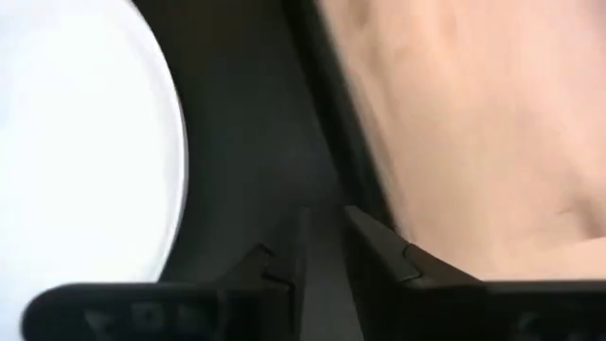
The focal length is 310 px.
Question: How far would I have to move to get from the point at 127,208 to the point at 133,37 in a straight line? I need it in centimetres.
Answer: 9.0

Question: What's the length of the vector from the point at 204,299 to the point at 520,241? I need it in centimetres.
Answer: 17.4

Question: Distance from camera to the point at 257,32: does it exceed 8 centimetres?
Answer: yes

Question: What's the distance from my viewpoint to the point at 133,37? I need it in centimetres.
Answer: 16.1

